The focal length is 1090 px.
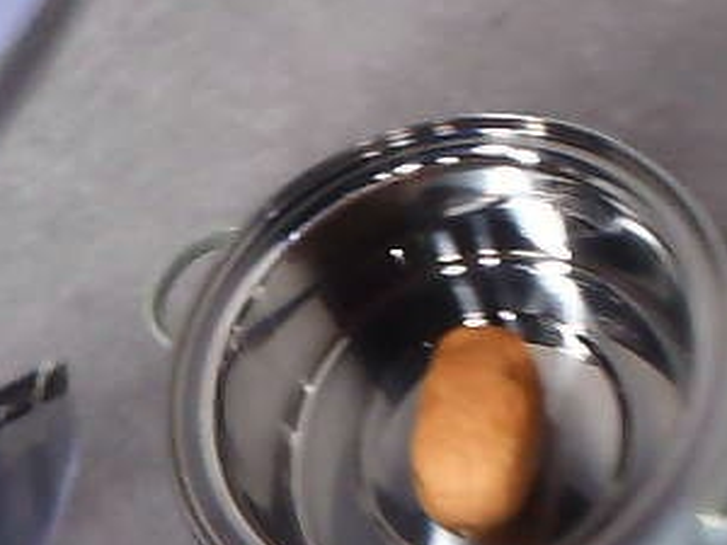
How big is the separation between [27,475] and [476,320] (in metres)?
0.449

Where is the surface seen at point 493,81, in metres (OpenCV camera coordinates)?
(0.084, -0.125, 0.703)

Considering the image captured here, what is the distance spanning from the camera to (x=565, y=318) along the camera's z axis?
1.787ft

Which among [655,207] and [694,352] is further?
[655,207]

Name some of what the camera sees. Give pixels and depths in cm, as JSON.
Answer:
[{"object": "oval brown-orange potato", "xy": [476, 429], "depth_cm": 44.8}, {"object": "shiny steel bowl", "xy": [311, 357], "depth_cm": 54.5}]

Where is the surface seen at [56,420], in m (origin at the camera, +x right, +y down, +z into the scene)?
(-0.033, 0.016, 0.124)

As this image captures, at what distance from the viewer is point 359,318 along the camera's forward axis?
0.553 meters

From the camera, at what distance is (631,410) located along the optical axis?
0.516 m

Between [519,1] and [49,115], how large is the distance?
0.352m

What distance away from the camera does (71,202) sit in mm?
757

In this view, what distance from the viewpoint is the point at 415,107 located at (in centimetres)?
70.9

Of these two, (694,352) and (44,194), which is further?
(44,194)

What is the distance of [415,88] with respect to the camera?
2.362ft

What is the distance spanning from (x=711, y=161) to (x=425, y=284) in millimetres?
193

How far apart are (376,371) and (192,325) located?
0.371 ft

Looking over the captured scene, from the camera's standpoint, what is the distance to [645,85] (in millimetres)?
660

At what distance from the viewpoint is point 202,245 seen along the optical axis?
0.522 m
